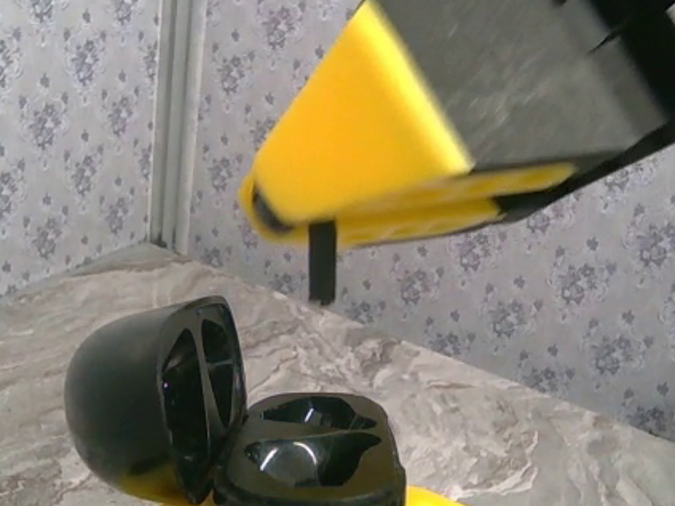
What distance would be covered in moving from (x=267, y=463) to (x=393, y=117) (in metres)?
0.067

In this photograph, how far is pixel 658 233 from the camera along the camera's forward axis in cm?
64.4

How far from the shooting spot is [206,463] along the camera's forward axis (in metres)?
0.067

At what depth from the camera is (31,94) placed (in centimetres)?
63.6

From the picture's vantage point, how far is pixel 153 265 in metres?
0.767

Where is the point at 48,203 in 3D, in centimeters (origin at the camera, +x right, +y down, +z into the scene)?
(-32.9, -5.6, 69.6)

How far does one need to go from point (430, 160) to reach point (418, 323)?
681mm

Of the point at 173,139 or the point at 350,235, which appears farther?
the point at 173,139

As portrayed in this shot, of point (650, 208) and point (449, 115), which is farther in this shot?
point (650, 208)

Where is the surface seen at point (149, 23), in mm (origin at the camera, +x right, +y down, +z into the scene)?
(-230, -280, 766)

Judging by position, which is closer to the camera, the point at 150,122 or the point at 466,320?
the point at 466,320

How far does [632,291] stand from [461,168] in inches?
24.72

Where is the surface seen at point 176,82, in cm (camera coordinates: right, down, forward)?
(-20.9, -22.0, 81.1)

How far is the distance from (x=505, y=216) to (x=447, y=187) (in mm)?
52

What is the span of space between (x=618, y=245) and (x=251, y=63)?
472 millimetres

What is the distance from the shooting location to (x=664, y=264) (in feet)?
2.127

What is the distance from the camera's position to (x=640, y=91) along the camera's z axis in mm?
128

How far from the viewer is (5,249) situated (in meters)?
0.657

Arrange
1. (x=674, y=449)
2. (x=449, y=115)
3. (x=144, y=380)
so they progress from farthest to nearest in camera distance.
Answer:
(x=674, y=449) → (x=449, y=115) → (x=144, y=380)

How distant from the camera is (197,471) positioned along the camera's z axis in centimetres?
6.5

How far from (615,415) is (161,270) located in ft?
1.816

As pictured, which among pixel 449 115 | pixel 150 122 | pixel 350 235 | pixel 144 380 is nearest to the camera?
pixel 144 380

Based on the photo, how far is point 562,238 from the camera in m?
0.684
